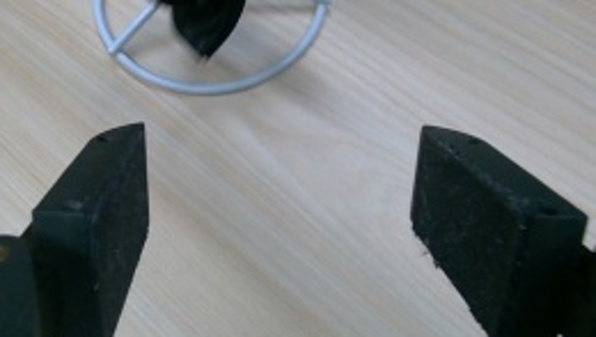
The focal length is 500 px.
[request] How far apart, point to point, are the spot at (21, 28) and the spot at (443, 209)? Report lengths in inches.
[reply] About 10.7 in.
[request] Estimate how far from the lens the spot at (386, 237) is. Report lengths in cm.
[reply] The depth is 24.6 cm.
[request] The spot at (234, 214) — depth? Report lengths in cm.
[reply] 24.4 cm or so.
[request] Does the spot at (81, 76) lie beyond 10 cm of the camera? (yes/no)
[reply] Yes.
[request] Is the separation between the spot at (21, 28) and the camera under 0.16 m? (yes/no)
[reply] No.
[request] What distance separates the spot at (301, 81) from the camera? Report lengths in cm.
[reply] I'd estimate 26.8 cm.
